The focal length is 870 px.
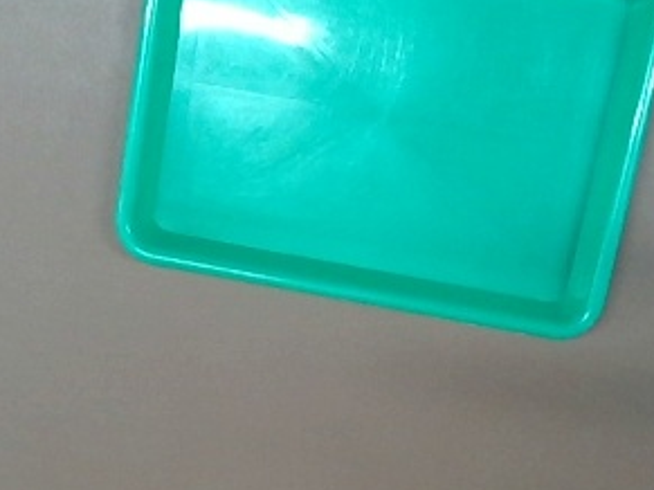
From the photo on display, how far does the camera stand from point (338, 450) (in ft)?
2.10

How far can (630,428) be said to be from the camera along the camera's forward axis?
0.62 meters

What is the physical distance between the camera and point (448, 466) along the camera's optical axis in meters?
0.64

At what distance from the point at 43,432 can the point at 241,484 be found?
0.501 feet

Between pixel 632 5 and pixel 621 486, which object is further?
pixel 621 486

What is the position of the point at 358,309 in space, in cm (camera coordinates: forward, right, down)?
(62.2, 2.3, 4.6)

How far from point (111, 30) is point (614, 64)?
34.1 centimetres

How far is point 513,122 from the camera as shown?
23.40 inches

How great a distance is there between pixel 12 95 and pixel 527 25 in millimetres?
356

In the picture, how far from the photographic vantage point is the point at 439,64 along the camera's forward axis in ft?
1.94

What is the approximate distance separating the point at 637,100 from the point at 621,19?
57mm

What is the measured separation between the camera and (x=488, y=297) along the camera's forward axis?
0.61 meters

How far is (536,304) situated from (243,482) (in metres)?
0.25

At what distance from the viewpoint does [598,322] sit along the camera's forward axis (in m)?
0.61

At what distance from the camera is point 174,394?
0.64 m

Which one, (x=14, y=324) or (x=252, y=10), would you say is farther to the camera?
(x=14, y=324)

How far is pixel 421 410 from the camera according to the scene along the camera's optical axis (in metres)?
0.63

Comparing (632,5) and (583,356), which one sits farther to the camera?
(583,356)

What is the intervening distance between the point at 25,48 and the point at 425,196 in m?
0.29

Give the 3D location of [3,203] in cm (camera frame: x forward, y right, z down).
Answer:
(62.5, -23.0, -2.9)

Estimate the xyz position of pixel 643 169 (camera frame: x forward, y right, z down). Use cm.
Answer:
(59.5, 21.8, -5.1)
